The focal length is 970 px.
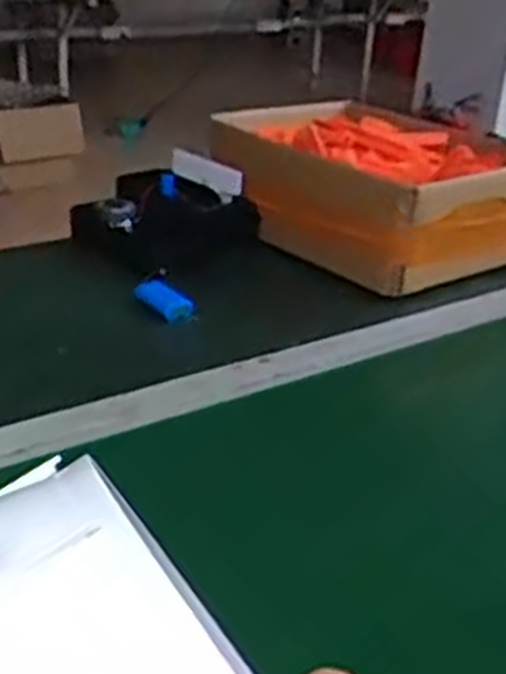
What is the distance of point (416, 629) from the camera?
96.0 centimetres

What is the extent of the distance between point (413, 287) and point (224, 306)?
21.5 cm

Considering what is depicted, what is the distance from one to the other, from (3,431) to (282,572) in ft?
1.206

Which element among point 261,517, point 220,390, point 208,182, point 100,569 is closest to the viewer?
point 100,569

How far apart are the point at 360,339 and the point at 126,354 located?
24.1 cm

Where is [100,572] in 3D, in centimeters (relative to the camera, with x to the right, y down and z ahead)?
(-2.8, 4.3, 17.2)

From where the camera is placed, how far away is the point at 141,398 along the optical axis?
2.766ft

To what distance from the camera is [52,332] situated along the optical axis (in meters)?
1.037

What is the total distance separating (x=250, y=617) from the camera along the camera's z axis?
101.8cm

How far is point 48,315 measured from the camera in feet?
3.438

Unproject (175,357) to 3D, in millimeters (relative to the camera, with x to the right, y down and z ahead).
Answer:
(-80, 21, 995)

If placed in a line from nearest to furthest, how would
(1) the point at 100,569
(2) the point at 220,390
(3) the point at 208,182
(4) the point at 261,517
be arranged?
(1) the point at 100,569 → (2) the point at 220,390 → (4) the point at 261,517 → (3) the point at 208,182

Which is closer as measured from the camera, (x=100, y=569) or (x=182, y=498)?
(x=100, y=569)

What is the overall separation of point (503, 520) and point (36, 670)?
774mm

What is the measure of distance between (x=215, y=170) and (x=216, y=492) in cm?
45.0

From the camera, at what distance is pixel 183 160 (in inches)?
51.00

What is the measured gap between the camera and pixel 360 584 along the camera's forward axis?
97.2cm

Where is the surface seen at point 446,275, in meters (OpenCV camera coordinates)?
(0.211, -0.066, 1.088)

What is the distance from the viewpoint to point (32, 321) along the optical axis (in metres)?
1.048

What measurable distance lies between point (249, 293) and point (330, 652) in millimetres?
415

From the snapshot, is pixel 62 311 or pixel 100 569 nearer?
pixel 100 569

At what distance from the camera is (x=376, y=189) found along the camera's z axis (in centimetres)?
106.3
